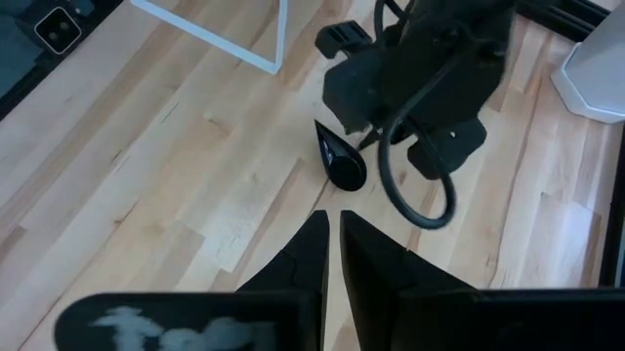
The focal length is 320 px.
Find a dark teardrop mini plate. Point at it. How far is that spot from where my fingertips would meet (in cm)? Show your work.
Where the fingertips would meet: pixel (341, 227), depth ≈ 10.9 cm
Dark teardrop mini plate: pixel (344, 162), depth ≈ 38.5 cm
Ahead = object depth − fingertip depth = 38.5 − 10.9 = 27.6 cm
Right of the fingertips ≈ 3.0 cm
Down from the fingertips ≈ -3.2 cm
Total distance = √(ahead² + right² + down²) = √(27.6² + 3.0² + (-3.2)²) = 27.9 cm
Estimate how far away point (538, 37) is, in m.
0.510
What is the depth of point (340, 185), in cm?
38.4
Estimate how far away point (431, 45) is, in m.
0.173
